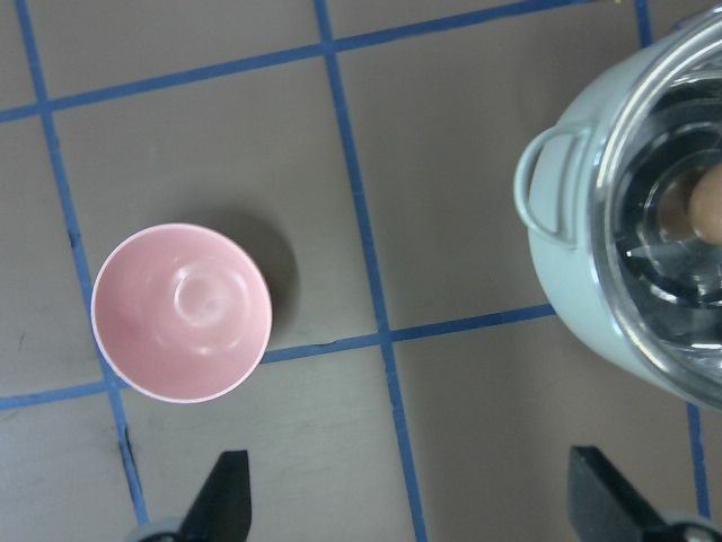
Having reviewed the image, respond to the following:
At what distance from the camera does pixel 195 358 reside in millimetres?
424

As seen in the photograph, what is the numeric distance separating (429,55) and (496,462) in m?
0.34

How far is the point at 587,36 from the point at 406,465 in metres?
0.38

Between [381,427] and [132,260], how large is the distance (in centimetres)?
24.1

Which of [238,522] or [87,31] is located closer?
[238,522]

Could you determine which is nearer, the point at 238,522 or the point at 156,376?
the point at 238,522

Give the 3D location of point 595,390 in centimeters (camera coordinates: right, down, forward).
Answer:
(18.9, 9.9, 43.0)

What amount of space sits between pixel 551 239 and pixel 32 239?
41.2 cm

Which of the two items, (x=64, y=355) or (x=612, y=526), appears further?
(x=64, y=355)

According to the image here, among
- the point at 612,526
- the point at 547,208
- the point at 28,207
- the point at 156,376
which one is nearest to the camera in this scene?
the point at 612,526

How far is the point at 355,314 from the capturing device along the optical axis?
0.43 metres

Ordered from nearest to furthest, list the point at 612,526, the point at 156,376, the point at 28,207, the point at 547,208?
the point at 612,526
the point at 547,208
the point at 156,376
the point at 28,207

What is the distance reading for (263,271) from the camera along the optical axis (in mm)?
433

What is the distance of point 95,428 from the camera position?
0.45 meters

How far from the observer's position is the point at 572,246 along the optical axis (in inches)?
11.93

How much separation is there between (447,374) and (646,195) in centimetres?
20.3

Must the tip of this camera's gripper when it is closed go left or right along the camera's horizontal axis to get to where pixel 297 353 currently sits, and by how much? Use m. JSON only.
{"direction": "left", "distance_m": 0.069}

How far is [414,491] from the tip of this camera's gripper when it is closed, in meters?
0.32

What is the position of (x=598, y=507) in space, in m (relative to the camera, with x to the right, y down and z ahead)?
(0.057, 0.058, 0.127)

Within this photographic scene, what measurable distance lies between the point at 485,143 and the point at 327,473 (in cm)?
30.5

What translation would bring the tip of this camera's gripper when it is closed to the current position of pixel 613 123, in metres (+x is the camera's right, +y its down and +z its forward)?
(0.122, -0.138, 0.122)

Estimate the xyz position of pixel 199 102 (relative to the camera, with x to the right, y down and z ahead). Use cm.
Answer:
(-13.5, -13.5, 42.1)

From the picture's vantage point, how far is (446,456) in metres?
0.44

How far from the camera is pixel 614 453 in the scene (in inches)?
17.13

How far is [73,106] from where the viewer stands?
16.77 inches

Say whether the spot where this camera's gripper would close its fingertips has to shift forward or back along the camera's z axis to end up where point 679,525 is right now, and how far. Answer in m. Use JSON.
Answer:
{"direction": "back", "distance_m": 0.056}

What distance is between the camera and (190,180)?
16.84 inches
